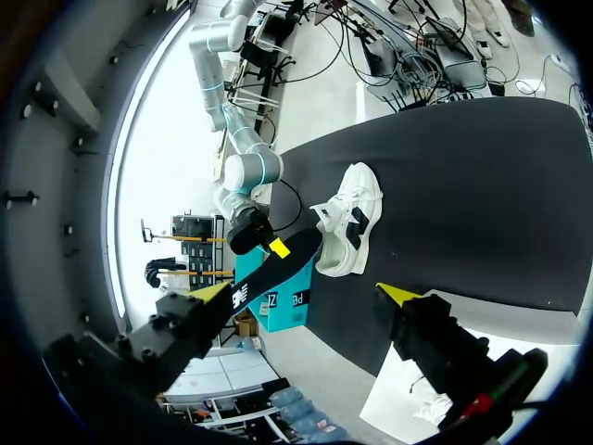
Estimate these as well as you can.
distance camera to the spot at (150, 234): 1.9 m
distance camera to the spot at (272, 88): 3.1 m
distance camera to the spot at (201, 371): 2.0 m
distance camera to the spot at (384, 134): 0.4 m
